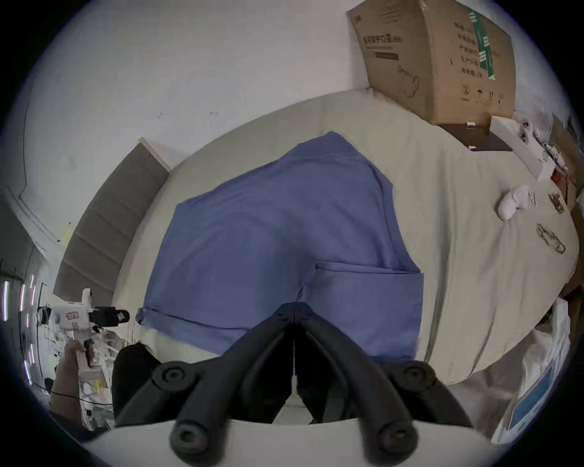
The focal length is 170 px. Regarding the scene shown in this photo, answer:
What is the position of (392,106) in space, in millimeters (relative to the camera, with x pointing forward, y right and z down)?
(470, 385, -488)

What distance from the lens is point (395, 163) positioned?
0.319 meters

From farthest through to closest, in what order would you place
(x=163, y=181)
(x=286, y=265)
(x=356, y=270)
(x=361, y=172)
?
(x=163, y=181)
(x=361, y=172)
(x=286, y=265)
(x=356, y=270)

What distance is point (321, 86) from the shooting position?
72.4 cm

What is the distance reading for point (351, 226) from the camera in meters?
0.283

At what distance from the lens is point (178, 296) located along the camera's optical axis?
34.3 centimetres

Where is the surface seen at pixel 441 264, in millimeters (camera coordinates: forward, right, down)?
(190, 222, 45)

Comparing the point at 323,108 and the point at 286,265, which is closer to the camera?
the point at 286,265

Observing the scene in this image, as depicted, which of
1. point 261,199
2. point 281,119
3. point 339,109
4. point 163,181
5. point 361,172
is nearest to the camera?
point 361,172

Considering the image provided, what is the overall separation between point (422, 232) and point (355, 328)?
18.2 centimetres

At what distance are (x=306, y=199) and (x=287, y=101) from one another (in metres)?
0.828

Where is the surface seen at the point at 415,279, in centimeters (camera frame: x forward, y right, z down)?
(20.0, 17.5, 6.5)

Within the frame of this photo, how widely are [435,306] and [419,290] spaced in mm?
34

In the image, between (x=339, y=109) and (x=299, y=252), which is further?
(x=339, y=109)

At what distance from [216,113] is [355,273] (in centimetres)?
112.9

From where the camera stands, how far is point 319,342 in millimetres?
67

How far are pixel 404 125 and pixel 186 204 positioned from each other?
0.791 metres

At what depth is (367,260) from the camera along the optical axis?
0.801ft

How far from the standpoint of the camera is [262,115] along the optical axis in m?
0.869

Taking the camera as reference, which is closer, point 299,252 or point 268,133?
point 299,252

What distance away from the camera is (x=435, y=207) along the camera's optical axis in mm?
237

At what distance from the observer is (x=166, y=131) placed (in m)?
0.843

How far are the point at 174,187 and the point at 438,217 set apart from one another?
106.5 centimetres
